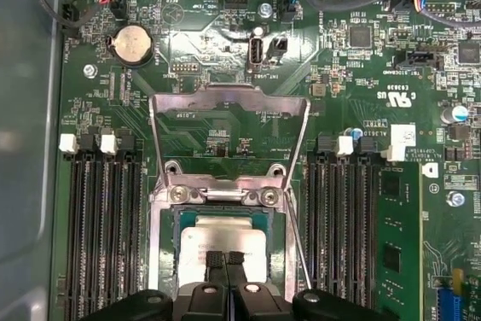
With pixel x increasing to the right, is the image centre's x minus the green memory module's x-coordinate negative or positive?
negative
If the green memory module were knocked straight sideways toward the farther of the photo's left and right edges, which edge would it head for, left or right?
left
